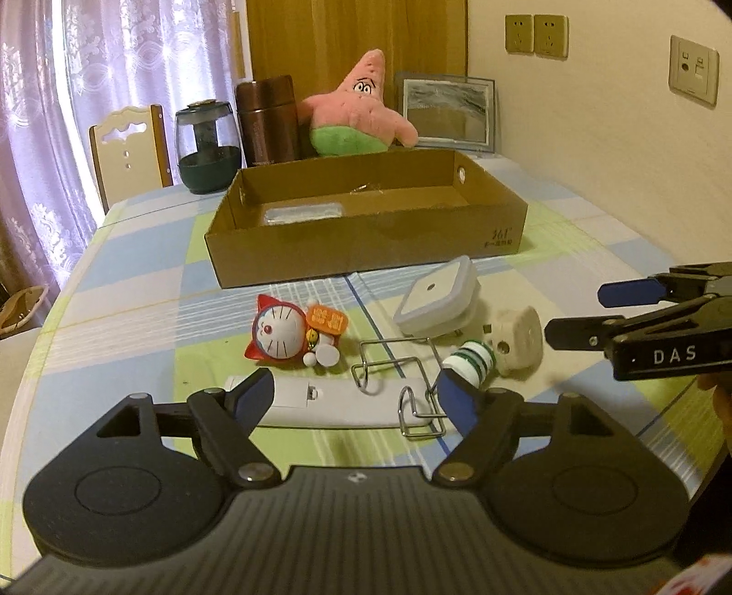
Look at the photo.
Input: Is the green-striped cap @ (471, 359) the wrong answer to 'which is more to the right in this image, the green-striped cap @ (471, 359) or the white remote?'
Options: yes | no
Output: no
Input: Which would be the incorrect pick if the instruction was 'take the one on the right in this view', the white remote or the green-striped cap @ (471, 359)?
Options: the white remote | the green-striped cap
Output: the white remote
